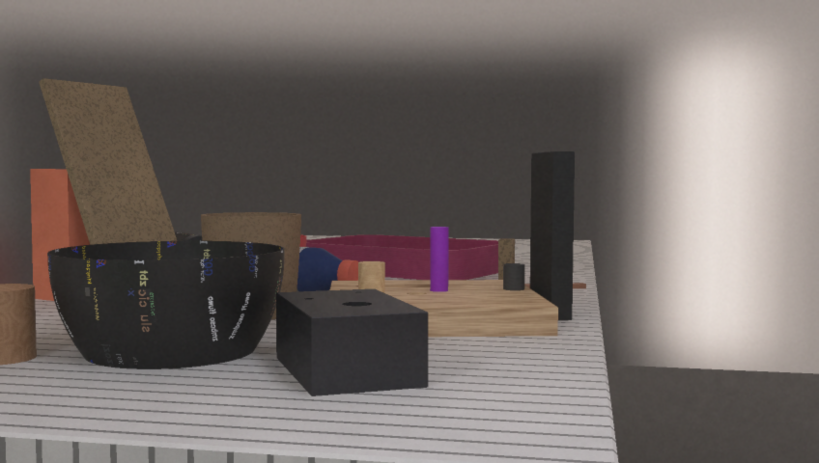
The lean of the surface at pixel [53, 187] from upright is 0 degrees.
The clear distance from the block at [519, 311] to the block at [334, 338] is 6 cm.
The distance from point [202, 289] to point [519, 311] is 27 cm.
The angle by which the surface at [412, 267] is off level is 90 degrees.
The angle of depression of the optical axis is 4 degrees.
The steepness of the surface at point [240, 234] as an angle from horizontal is 87 degrees.
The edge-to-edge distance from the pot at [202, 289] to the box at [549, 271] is 26 cm.
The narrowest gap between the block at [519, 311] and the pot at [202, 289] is 5 cm.
